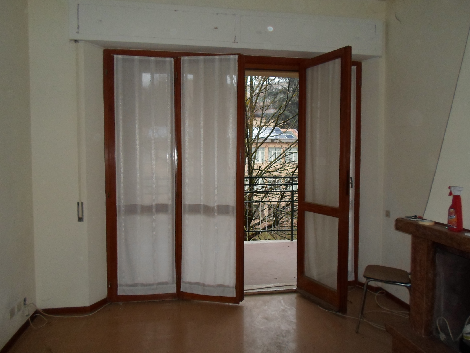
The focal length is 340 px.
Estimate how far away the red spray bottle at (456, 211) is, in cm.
200.0
